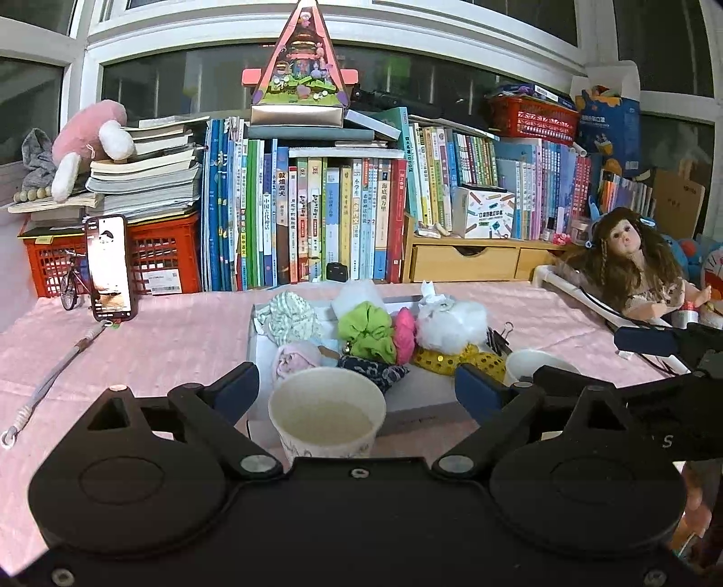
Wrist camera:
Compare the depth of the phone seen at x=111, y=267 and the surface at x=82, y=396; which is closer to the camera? The surface at x=82, y=396 is nearer.
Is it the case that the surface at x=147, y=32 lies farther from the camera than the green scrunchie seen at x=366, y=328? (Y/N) Y.
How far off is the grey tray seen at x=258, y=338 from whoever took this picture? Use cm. Roughly 41.9 centimeters from the viewpoint.
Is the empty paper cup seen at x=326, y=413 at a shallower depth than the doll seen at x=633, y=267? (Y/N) Y.
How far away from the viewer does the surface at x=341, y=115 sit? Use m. Somewhere near 0.538 meters.
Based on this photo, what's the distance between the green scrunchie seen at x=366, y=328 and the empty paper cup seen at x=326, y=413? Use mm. Straight line: 163 millimeters.
